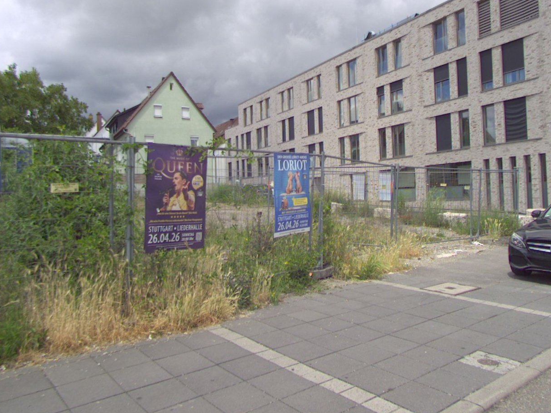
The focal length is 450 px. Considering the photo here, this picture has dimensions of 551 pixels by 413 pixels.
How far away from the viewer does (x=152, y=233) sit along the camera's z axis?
4961 millimetres

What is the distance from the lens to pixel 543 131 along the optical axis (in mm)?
25740

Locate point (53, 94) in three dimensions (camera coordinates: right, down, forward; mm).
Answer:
(-19425, -9388, 38185)

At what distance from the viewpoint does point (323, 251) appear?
7.76 meters

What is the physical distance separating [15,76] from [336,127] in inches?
1115

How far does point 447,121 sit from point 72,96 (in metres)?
32.0

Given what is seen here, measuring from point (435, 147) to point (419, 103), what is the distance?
10.9 ft

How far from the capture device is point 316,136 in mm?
45348

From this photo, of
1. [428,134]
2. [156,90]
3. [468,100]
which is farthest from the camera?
[156,90]

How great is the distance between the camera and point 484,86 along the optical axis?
28913 mm

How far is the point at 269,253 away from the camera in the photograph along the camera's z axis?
8.18 meters

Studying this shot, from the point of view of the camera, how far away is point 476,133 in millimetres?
29415

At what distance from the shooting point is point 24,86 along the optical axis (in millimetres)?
39962

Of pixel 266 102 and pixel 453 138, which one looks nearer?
pixel 453 138

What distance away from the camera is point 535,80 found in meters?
26.0

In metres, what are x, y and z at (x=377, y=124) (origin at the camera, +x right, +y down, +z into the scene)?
(8.50, -6.66, 37.57)

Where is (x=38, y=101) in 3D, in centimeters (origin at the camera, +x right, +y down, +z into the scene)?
(-2194, -936, 4050)

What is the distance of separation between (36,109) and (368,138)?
1106 inches

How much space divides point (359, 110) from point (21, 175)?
1415 inches

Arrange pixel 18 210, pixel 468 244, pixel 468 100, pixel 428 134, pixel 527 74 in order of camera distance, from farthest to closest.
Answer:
pixel 428 134 → pixel 468 100 → pixel 527 74 → pixel 468 244 → pixel 18 210

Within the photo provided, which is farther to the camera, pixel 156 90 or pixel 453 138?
pixel 156 90

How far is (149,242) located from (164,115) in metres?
34.1

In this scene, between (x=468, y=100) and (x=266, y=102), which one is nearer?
(x=468, y=100)
